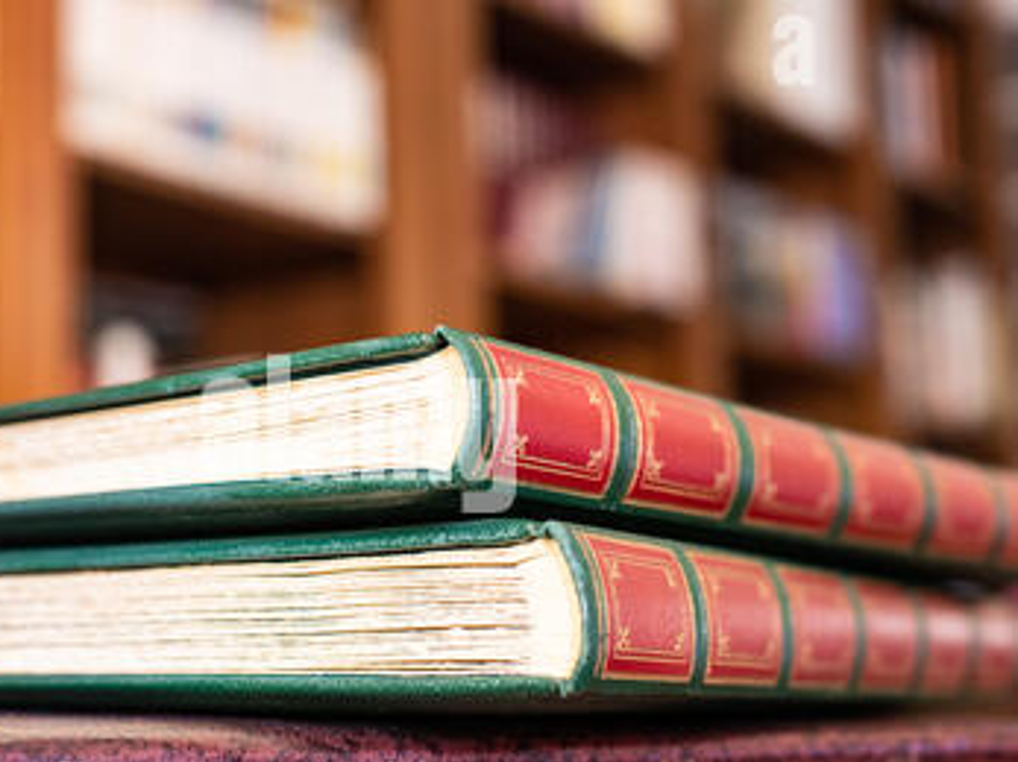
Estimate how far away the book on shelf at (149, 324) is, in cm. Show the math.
Opposite edges: (84, 329), (199, 329)
Physical size ≈ 15.1 cm
Apparent size = 199 − 84 = 115 px
Focal length ≈ 1480 px
Distance from the camera = focal length × physical size ÷ apparent size = 1480 × 15.1 ÷ 115 = 194.3 cm
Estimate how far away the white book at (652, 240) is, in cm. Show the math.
Opposite edges: (652, 151), (652, 308)
Physical size ≈ 23.2 cm
Apparent size = 308 − 151 = 157 px
Distance from the camera = focal length × physical size ÷ apparent size = 1480 × 23.2 ÷ 157 = 218.7 cm
